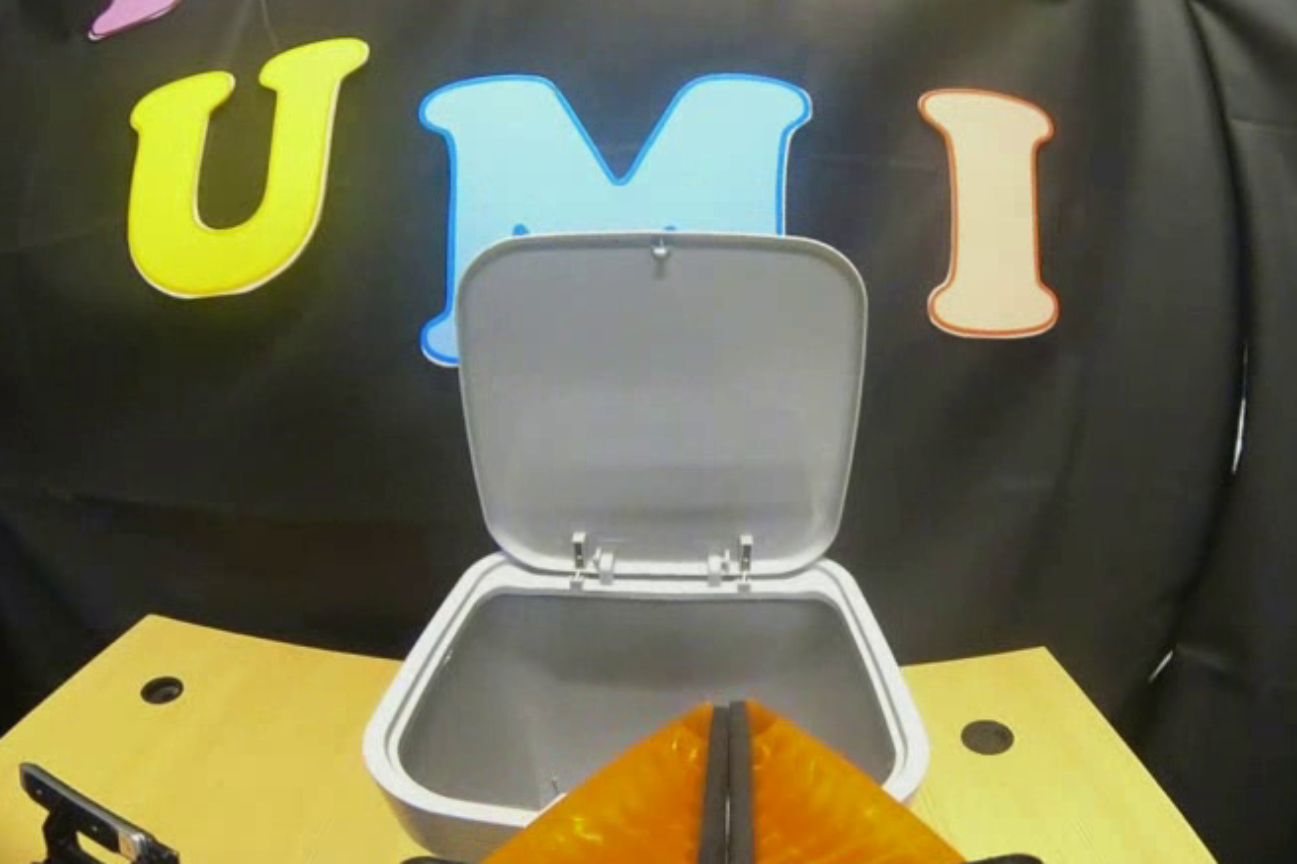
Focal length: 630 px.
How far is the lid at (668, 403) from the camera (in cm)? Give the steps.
Actual size ≈ 19.3 cm
Endpoints: (463, 403), (857, 403)
Apparent size = 857 - 463 = 394 px
Distance = focal length · actual size / apparent size = 630 · 19.3 / 394 = 30.9 cm
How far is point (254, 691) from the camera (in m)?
0.44
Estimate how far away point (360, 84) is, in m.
0.42
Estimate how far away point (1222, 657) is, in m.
0.58
